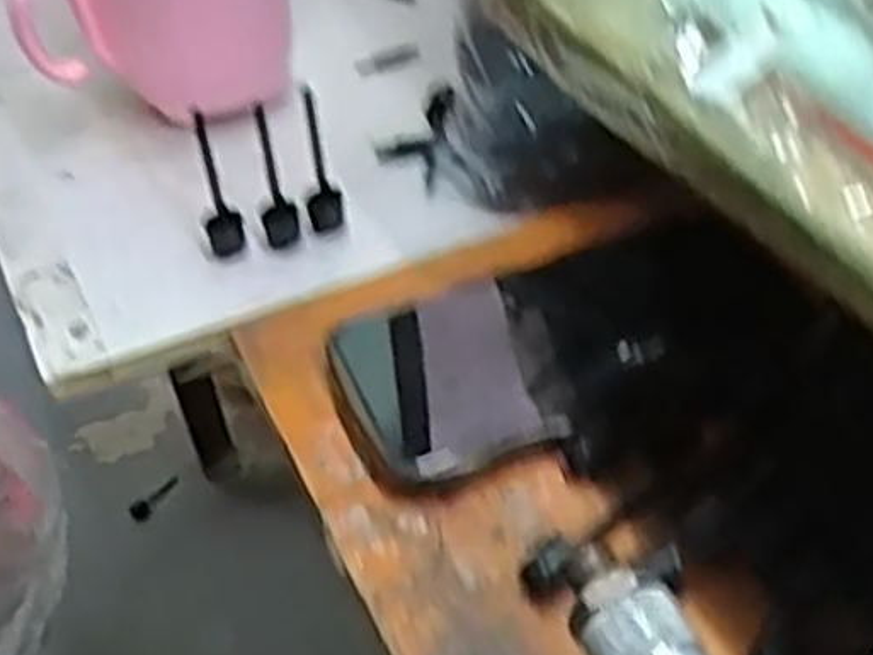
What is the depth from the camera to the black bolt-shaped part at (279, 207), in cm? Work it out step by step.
Edge pixels: (254, 109), (288, 248)
True size parallel to the image plane ~ 5.4 cm
Size in pixels = sqrt((288 - 254)**2 + (248 - 109)**2) = 143 px
Focal length ~ 1220 px
Depth = focal length * true size / size in pixels = 1220 * 5.4 / 143 = 46.1 cm
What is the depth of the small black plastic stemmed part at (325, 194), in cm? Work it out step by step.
Edge pixels: (307, 85), (328, 234)
True size parallel to the image plane ~ 5.8 cm
Size in pixels = sqrt((328 - 307)**2 + (234 - 85)**2) = 150 px
Depth = focal length * true size / size in pixels = 1220 * 5.8 / 150 = 47.2 cm
